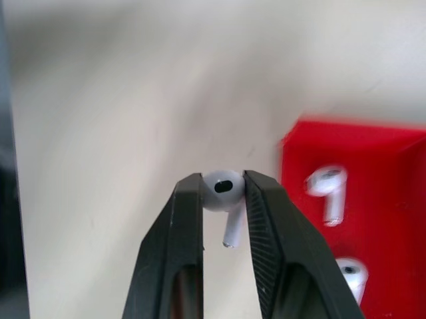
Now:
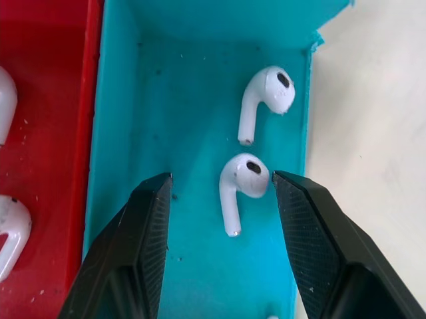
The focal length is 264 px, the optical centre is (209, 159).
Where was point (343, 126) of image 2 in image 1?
out of view
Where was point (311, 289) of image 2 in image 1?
on the gripper
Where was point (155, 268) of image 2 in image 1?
on the gripper
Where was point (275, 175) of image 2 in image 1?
on the gripper
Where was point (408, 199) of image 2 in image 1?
out of view
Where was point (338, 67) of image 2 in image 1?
out of view
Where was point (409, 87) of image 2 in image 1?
out of view
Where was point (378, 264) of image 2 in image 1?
on the gripper
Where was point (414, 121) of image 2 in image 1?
out of view
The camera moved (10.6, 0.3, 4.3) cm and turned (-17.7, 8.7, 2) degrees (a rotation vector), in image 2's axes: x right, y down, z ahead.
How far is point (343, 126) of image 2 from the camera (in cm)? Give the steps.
In image 1: out of view, so can't triangulate
Depth: about 13.8 cm
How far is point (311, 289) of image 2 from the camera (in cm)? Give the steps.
In image 1: it moves with the camera, so can't triangulate
Depth: about 7.1 cm
